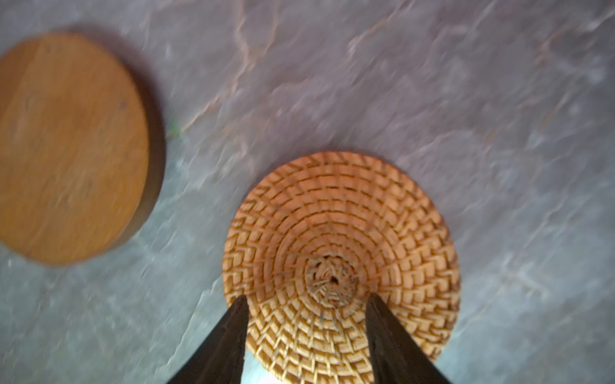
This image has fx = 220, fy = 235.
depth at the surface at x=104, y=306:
12.0 cm.
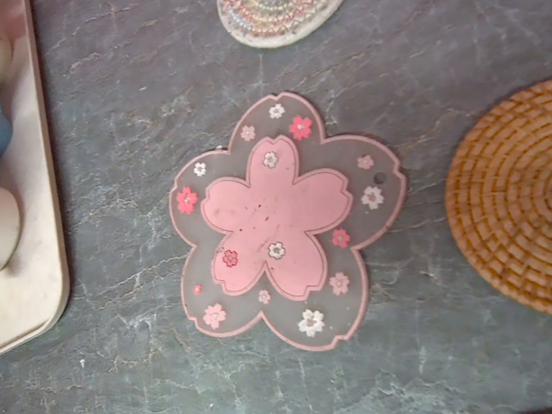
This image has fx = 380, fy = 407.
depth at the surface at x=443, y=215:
21.0 cm.
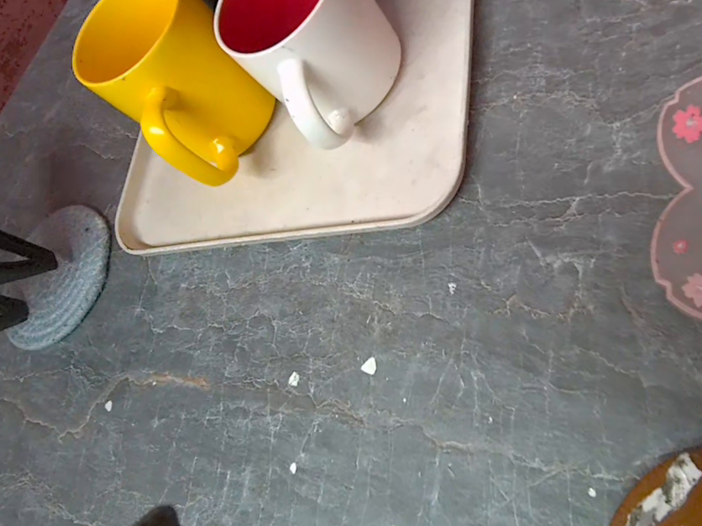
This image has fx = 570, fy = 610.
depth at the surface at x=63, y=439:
41.8 cm.
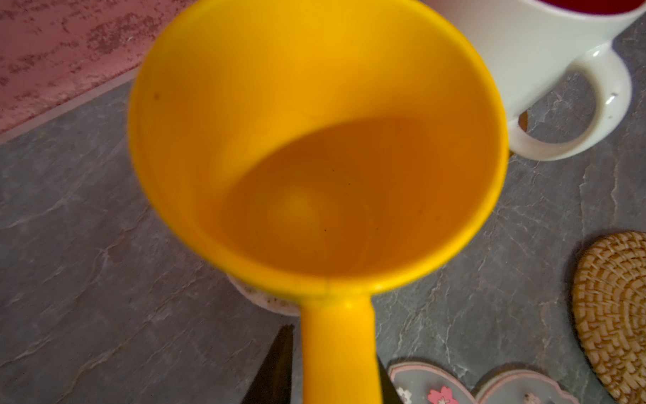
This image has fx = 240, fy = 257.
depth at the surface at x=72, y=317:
13.0 cm.
